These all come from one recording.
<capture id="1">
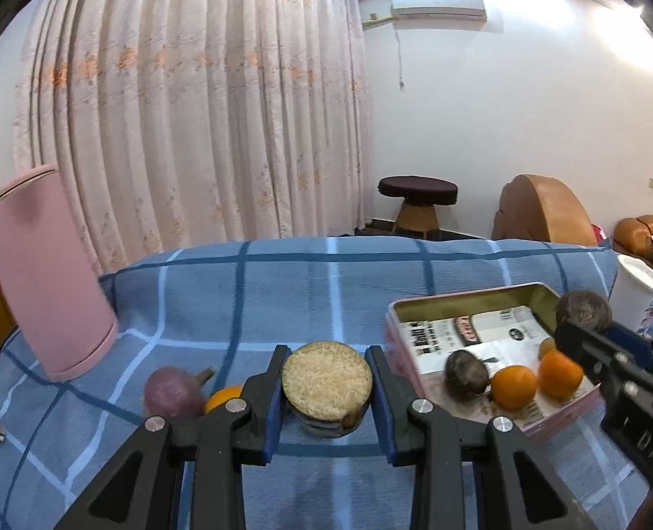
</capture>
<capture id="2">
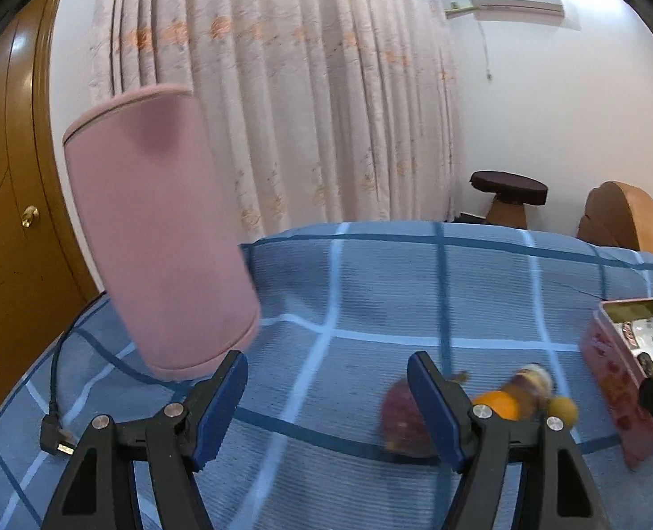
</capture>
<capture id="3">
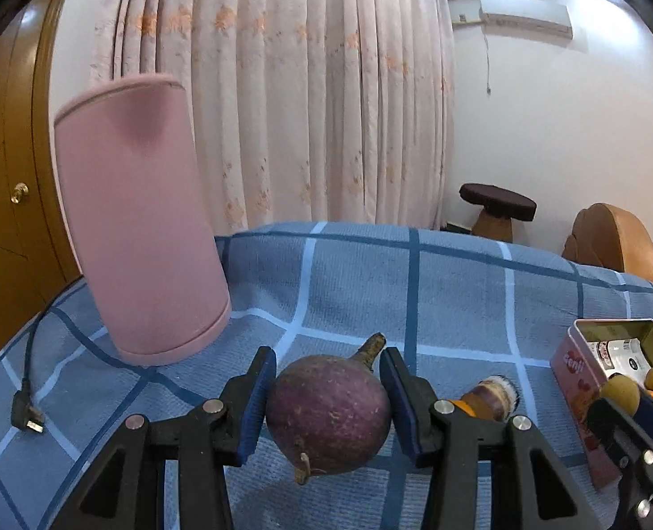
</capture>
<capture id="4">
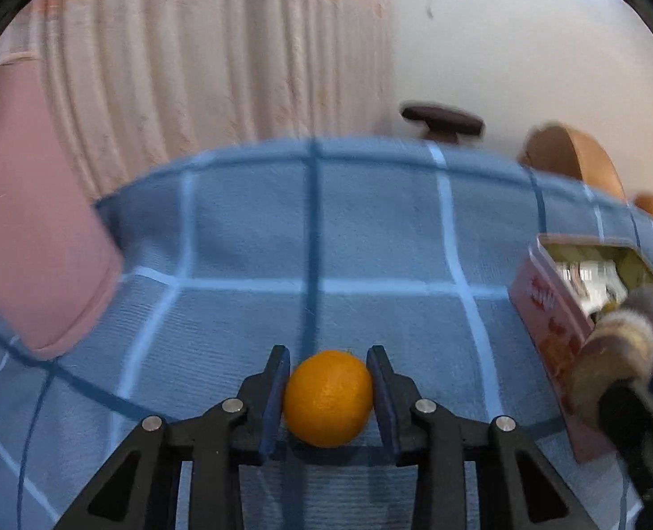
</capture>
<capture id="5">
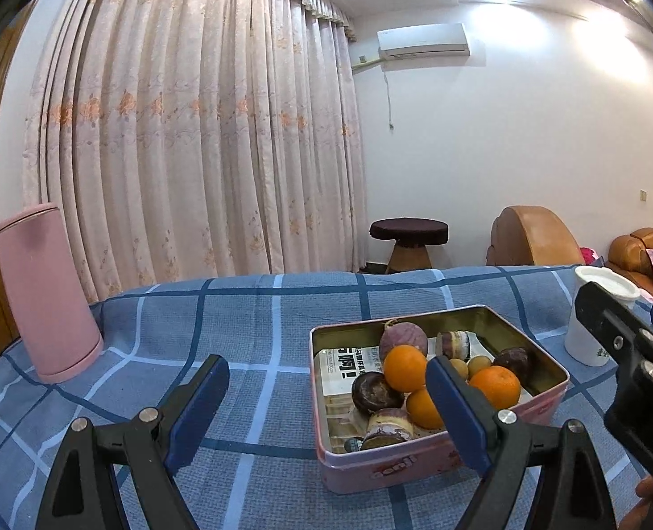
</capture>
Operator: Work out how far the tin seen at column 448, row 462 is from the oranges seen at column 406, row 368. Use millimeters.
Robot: ~79 mm
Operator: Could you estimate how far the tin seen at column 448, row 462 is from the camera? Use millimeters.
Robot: Depth: 133 mm.
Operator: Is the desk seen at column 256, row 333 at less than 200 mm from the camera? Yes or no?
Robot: no
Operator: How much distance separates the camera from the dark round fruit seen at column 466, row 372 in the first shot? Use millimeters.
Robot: I'd estimate 176 mm.
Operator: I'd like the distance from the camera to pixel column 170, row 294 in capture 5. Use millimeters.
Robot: About 343 mm from the camera.
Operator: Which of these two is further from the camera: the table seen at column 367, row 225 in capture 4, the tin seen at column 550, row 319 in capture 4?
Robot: The table is farther.
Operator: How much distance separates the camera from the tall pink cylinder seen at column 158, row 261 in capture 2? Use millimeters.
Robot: 166 mm or so.
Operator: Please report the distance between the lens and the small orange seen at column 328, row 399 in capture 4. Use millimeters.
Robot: Somewhere near 87 mm.
